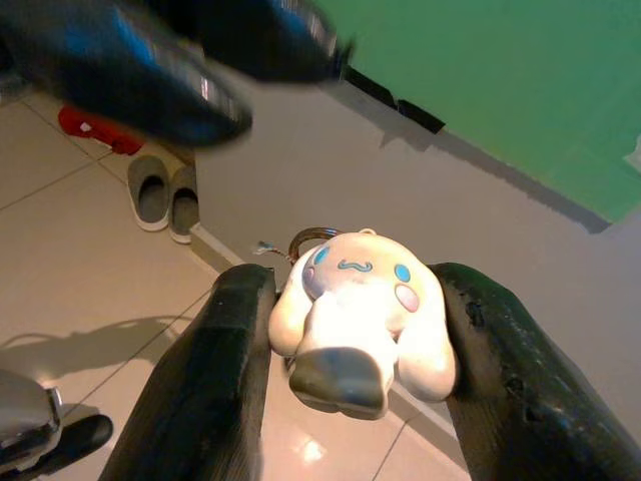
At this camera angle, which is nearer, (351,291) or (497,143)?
(351,291)

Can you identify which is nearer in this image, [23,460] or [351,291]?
[351,291]

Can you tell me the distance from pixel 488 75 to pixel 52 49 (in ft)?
1.226

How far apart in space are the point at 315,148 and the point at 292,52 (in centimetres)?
47.2

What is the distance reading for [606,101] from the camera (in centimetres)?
32.6

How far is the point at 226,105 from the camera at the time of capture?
0.259 ft

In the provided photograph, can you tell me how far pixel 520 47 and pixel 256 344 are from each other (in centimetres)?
36.9

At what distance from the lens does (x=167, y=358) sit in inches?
2.62

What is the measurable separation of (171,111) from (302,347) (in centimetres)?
5.3

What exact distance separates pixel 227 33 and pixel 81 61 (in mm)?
54

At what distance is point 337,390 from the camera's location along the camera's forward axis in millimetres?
68

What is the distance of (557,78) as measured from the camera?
337 mm

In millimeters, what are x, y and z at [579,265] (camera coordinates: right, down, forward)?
(273, 31, 426)

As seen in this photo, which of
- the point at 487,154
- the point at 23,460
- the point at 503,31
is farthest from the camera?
the point at 23,460

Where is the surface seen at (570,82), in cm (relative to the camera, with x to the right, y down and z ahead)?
(20.6, -12.6, 33.3)

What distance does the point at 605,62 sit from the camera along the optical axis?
31.2 cm

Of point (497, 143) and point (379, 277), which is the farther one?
point (497, 143)

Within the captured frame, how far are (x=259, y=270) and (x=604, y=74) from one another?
1.160 feet

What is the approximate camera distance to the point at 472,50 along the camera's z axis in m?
0.366

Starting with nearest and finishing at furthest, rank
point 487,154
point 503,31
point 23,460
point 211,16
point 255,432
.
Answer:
point 255,432 → point 211,16 → point 503,31 → point 487,154 → point 23,460

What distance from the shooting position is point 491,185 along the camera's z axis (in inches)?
17.12

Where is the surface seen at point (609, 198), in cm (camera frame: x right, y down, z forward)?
(26.3, -3.3, 36.7)

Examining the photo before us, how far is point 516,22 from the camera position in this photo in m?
0.332
